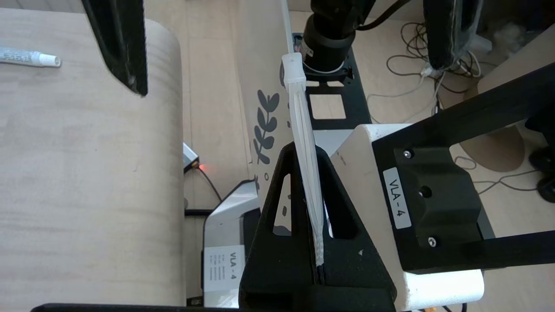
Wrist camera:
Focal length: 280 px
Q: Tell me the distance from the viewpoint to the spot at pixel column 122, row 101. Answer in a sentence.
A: It's about 26.1 centimeters away.
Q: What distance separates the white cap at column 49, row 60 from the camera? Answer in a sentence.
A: Its depth is about 25.7 centimeters.
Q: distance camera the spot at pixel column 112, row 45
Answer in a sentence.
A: I'd say 8.6 centimeters.
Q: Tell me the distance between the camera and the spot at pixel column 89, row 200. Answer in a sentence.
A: Its depth is about 22.2 centimeters.
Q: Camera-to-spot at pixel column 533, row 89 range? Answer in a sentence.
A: Its depth is about 14.7 centimeters.
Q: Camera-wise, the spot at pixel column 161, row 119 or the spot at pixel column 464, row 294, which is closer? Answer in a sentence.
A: That's the spot at pixel column 464, row 294.
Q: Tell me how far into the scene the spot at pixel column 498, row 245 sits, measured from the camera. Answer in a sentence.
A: That's 13.4 centimeters.
